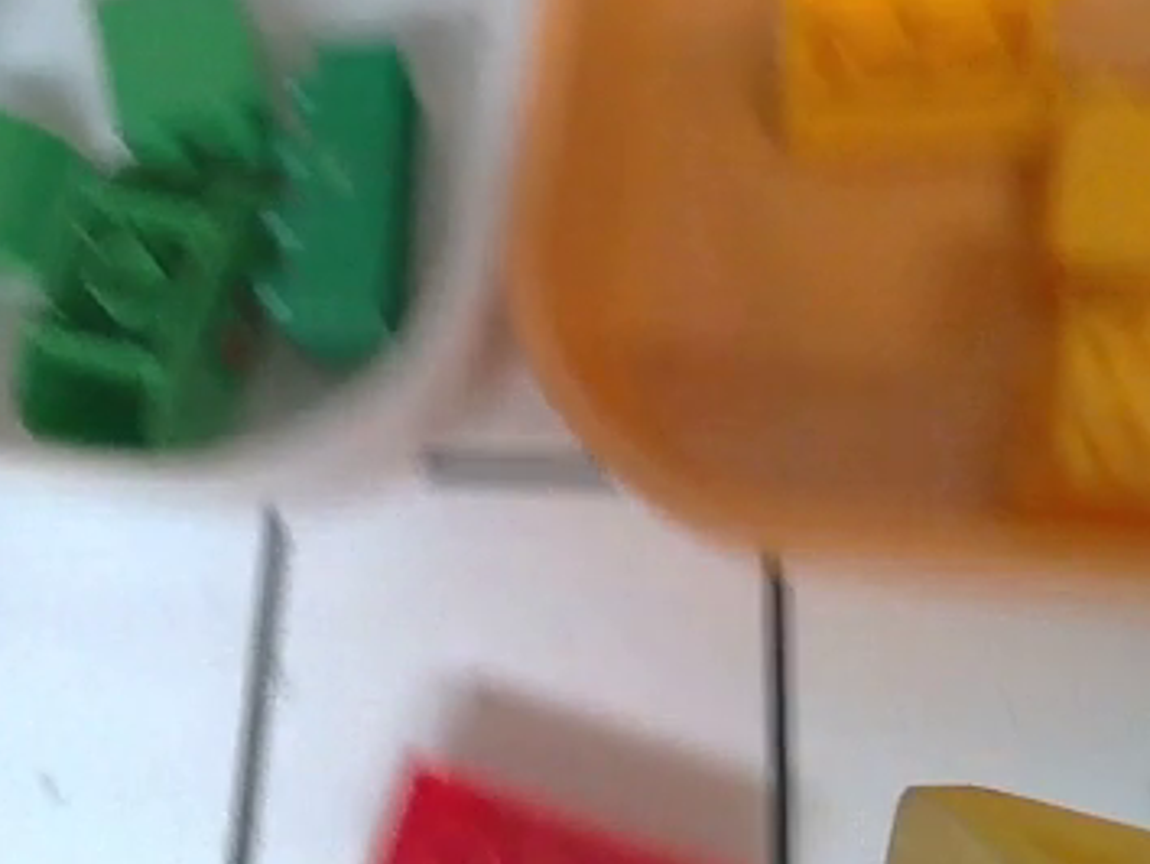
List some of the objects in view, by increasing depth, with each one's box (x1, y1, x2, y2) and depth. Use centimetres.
1. green toy block: [16, 172, 266, 448], 24.3 cm
2. green toy block: [257, 42, 419, 364], 24.8 cm

